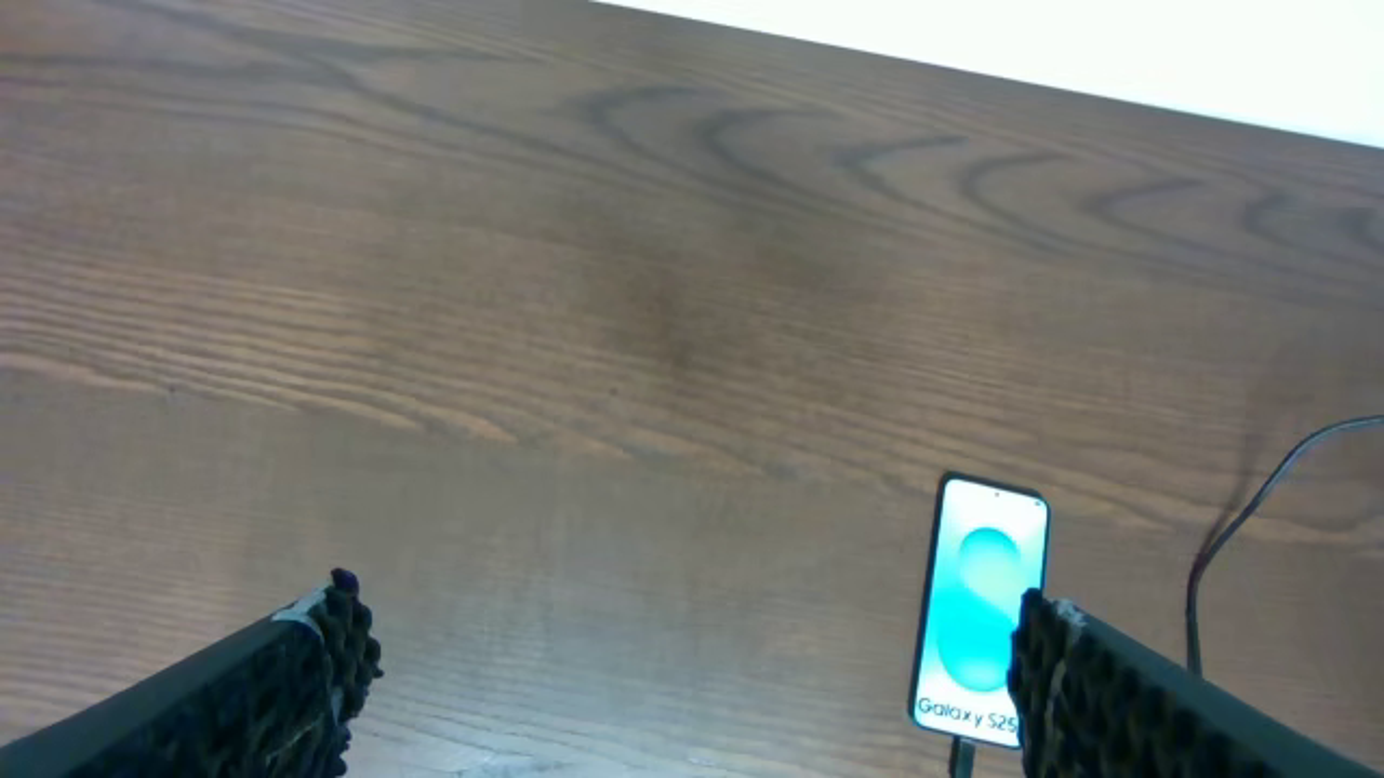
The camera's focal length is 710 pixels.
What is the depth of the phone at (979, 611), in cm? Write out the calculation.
Physical size ≈ 15.8 cm
Edges: (963, 736), (997, 485)
Size in pixels = √((997 − 963)² + (736 − 485)²) = 253 px
Distance = focal length × physical size / size in pixels = 710 × 15.8 / 253 = 44.3 cm
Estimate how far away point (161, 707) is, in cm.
6.4
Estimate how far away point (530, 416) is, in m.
0.455
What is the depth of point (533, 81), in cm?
52.3
